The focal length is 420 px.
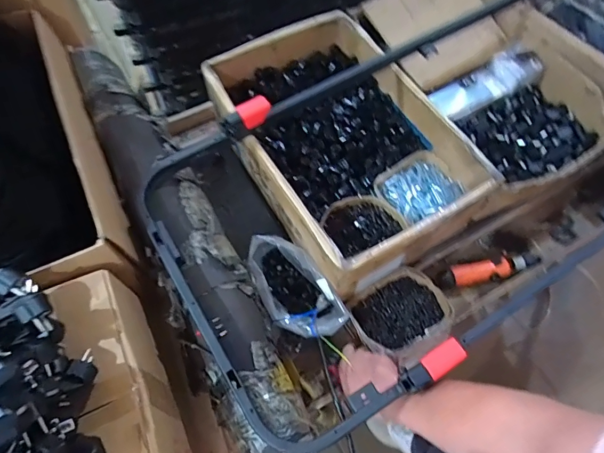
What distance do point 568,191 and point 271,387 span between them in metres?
0.83

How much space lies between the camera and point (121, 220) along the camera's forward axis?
26.72 inches

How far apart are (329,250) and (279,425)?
0.26m

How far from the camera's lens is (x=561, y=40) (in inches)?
37.34

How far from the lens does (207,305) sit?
0.61 meters

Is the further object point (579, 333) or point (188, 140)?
point (579, 333)

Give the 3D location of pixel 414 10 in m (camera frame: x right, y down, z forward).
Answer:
(0.284, -0.545, 1.055)

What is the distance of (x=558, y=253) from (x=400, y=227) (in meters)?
0.41

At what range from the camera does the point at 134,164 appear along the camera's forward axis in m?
0.73

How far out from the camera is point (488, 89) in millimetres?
970

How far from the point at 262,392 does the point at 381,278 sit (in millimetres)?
337

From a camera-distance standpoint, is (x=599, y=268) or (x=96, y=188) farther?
(x=599, y=268)

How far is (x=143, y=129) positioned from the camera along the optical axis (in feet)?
2.52

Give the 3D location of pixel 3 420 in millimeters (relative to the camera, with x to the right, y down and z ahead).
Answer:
(-256, 167, 357)

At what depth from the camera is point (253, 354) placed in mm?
582

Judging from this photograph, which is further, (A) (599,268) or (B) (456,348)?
(A) (599,268)

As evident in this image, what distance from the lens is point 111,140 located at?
74.8 centimetres

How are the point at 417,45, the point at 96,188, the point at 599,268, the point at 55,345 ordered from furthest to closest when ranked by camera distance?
1. the point at 599,268
2. the point at 417,45
3. the point at 96,188
4. the point at 55,345

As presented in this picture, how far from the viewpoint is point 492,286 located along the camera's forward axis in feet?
2.80

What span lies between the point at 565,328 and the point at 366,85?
993 mm

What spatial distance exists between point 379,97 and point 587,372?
1097 millimetres

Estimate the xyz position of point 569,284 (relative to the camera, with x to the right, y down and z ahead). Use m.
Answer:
(0.804, 0.176, 1.256)

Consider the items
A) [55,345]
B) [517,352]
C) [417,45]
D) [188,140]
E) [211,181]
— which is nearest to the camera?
[55,345]
